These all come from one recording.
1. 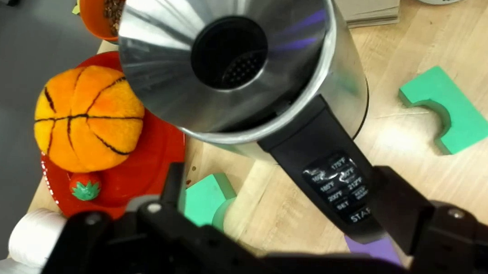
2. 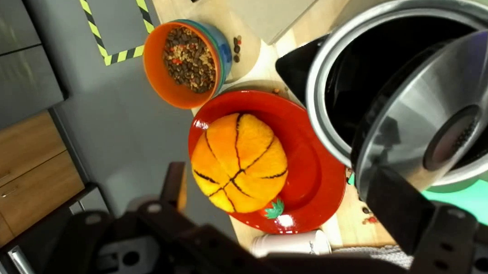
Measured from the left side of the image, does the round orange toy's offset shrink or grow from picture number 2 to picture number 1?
shrink

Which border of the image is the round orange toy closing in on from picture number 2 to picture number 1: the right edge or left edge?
left edge

